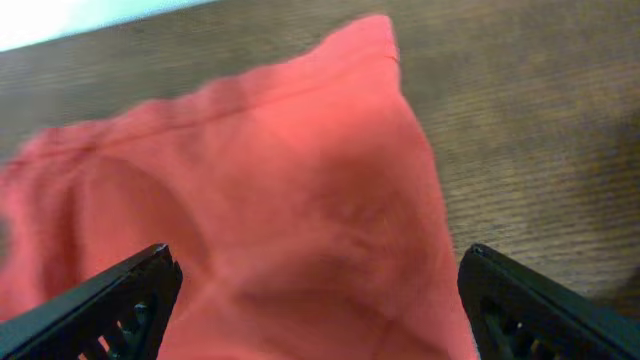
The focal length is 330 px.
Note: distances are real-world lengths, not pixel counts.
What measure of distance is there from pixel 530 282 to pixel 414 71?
0.323ft

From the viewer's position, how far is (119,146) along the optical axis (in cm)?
15.6

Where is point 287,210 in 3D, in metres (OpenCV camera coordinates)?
(-0.012, 0.013, 0.133)

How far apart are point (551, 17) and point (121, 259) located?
0.21 m

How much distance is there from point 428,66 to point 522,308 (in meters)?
0.10

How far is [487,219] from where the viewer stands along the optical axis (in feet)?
0.39

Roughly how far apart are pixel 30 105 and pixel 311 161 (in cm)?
15.8

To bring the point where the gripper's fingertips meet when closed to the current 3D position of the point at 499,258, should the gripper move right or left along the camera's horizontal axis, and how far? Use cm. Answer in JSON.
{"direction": "right", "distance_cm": 4.7}

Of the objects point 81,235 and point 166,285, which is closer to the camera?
point 166,285

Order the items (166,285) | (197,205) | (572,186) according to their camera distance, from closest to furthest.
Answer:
(166,285)
(572,186)
(197,205)

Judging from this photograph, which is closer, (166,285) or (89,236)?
(166,285)

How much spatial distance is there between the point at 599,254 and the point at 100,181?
20.5cm

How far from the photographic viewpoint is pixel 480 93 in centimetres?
13.2

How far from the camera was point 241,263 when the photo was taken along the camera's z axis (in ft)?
0.43

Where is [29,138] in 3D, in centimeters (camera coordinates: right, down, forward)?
(-14.9, -2.1, 16.6)

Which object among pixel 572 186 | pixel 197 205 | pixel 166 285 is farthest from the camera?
pixel 197 205

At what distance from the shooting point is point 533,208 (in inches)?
4.65

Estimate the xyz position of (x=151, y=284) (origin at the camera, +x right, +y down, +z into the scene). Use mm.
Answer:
(-42, 27, 82)

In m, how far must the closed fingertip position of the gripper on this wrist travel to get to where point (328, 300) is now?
0.03

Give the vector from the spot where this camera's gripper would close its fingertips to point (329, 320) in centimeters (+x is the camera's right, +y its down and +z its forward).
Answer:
(0.5, 1.8, 2.5)

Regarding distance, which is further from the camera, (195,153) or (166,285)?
(195,153)

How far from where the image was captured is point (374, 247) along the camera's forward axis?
0.407 ft

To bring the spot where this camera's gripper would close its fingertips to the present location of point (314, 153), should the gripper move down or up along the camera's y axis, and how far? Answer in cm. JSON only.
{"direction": "up", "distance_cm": 4.6}

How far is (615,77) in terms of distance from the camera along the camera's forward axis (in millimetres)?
125

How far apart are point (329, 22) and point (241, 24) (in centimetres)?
4.5

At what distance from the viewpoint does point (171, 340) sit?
0.13 meters

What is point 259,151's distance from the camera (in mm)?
142
